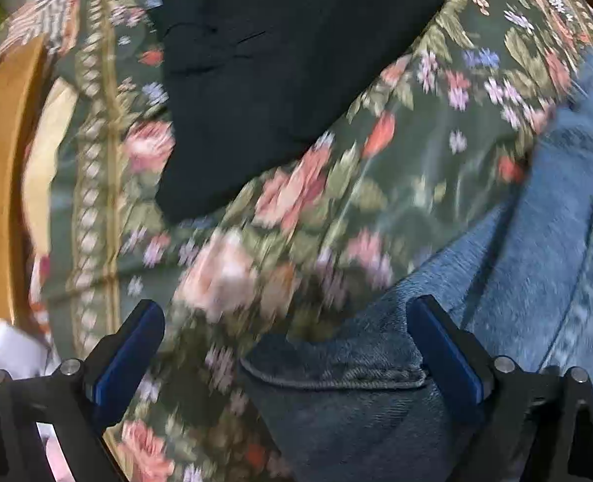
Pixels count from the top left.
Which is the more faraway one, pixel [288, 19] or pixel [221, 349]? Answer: pixel [288, 19]
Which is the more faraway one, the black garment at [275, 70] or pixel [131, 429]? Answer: the black garment at [275, 70]
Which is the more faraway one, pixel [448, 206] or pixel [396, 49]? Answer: pixel [396, 49]
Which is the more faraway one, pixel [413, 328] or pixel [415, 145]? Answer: pixel [415, 145]
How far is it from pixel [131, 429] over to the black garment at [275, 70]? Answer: around 11.1 inches
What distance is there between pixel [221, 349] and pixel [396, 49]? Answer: around 8.4 inches
